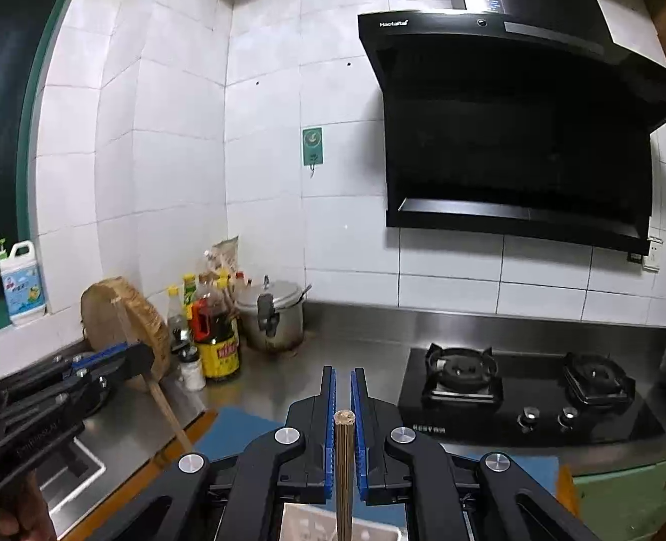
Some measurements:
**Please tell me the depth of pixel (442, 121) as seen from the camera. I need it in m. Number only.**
0.741

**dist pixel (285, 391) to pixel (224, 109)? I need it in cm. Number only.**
104.5

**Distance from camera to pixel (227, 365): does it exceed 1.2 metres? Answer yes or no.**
No

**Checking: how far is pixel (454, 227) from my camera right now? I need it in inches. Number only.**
32.5

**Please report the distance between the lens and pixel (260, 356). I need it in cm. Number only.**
90.8

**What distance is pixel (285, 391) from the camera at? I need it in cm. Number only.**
73.0

